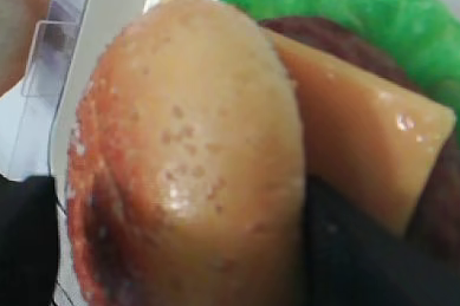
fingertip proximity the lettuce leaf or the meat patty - The meat patty.
